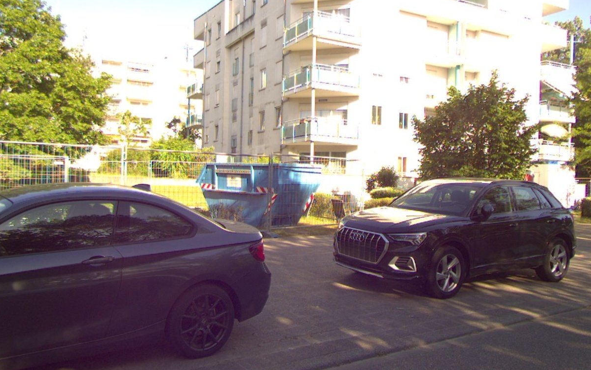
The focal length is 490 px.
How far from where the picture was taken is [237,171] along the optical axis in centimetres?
1405

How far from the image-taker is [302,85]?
26.9 m

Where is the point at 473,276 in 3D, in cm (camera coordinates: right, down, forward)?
(286, 141, 805)

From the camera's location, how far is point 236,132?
3733 cm

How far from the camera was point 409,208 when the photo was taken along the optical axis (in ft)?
23.7

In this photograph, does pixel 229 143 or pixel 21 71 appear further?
pixel 229 143

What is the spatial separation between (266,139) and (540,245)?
2466 cm

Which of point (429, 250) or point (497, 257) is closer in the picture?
point (429, 250)

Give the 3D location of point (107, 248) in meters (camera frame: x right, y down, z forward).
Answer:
(-1.49, 0.48, 3.75)

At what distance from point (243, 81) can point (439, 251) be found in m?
31.2

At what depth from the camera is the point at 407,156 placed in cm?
3118

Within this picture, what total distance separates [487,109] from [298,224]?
27.8 feet

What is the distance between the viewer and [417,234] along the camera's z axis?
6.49 metres

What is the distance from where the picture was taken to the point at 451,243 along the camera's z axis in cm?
692

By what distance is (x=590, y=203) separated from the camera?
22898 millimetres

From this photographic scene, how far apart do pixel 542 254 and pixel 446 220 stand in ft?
8.18

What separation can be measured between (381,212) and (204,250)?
358 centimetres

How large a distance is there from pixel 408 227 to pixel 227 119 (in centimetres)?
3380

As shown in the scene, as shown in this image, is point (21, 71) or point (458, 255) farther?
point (21, 71)

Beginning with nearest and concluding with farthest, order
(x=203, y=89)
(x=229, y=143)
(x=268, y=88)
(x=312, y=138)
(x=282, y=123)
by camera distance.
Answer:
(x=312, y=138), (x=282, y=123), (x=268, y=88), (x=229, y=143), (x=203, y=89)

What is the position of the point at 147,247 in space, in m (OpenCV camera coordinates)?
(-1.20, 0.49, 3.86)

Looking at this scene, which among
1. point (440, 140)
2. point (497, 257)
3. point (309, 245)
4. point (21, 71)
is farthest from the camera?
point (21, 71)

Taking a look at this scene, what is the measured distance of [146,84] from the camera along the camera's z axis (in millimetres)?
75771
